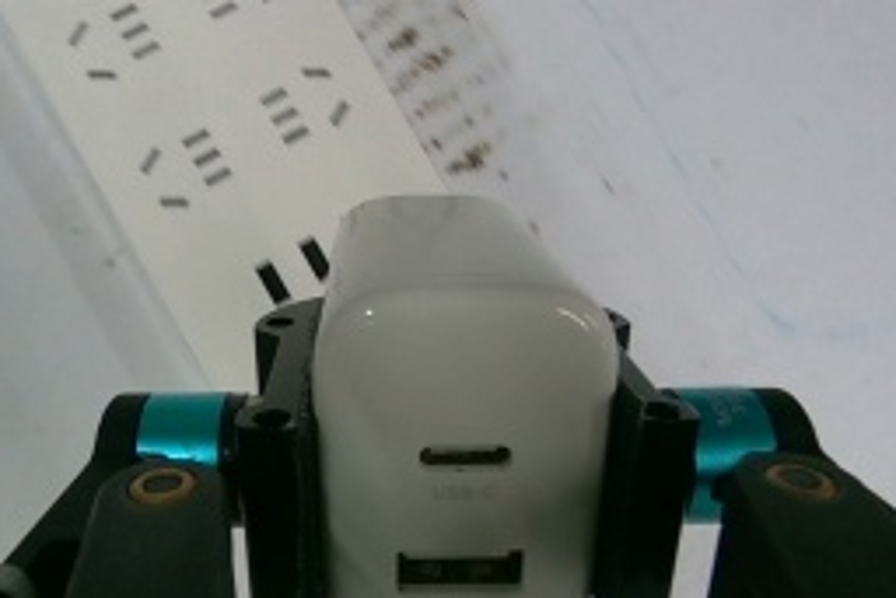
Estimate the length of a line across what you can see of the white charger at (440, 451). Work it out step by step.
Actual size ≈ 3.1 cm
Edge pixels: (320, 451), (603, 451)
Size in the image = 603 − 320 = 283 px
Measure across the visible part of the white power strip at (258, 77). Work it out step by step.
Actual size ≈ 8.5 cm
Edge pixels: (92, 174), (349, 25)
Size in the image = √((349 − 92)² + (174 − 25)²) = 297 px
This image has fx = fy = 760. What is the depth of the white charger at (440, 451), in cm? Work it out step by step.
Depth = focal length × actual size ÷ size in the image = 760 × 3.1 ÷ 283 = 8.3 cm
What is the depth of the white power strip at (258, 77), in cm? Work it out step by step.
Depth = focal length × actual size ÷ size in the image = 760 × 8.5 ÷ 297 = 21.8 cm
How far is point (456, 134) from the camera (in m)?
0.249
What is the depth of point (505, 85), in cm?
25.1
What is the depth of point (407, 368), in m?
0.080
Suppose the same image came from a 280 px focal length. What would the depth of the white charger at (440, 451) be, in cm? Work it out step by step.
Depth = focal length × actual size ÷ size in the image = 280 × 3.1 ÷ 283 = 3.1 cm
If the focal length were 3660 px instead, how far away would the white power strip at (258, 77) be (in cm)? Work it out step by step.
Depth = focal length × actual size ÷ size in the image = 3660 × 8.5 ÷ 297 = 104.7 cm
